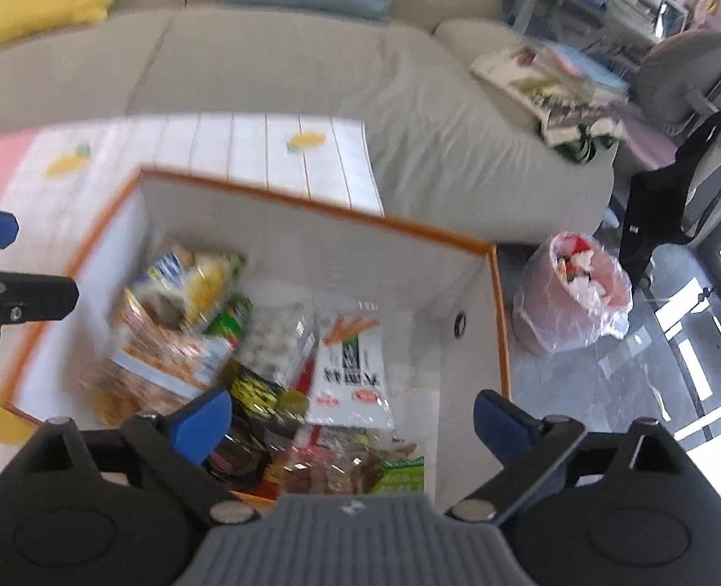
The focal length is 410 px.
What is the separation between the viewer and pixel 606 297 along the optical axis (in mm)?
790

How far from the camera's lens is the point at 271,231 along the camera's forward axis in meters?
0.33

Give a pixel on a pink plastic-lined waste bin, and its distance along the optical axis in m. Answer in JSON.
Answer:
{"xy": [573, 293], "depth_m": 0.749}

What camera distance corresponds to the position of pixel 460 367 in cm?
32.4

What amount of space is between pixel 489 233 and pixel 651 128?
647 mm

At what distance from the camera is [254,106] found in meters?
0.58

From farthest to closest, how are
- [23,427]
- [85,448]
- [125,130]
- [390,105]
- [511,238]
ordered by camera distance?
[511,238] > [390,105] > [125,130] > [23,427] > [85,448]

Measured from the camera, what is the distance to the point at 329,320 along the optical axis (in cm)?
36.8

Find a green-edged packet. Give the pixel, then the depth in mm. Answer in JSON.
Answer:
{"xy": [404, 474], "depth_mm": 262}

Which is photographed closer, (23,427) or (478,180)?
(23,427)

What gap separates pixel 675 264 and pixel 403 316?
1810mm

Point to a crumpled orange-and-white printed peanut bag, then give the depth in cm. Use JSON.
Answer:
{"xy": [168, 354], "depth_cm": 23.6}

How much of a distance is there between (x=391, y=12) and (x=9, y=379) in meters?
1.27

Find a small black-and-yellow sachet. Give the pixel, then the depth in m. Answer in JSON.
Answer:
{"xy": [255, 393], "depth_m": 0.267}

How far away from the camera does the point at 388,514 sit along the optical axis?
0.180ft

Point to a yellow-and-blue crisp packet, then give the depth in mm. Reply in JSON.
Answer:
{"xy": [195, 277], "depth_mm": 298}

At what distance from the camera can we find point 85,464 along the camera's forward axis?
61mm

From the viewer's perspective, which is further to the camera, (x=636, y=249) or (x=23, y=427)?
(x=636, y=249)

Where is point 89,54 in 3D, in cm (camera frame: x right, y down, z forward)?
(-54.9, -48.8, 59.4)

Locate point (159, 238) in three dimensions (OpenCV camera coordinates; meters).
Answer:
(-0.180, -0.050, 0.337)

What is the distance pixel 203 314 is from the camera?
11.69 inches

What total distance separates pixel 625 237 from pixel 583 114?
43.7 centimetres
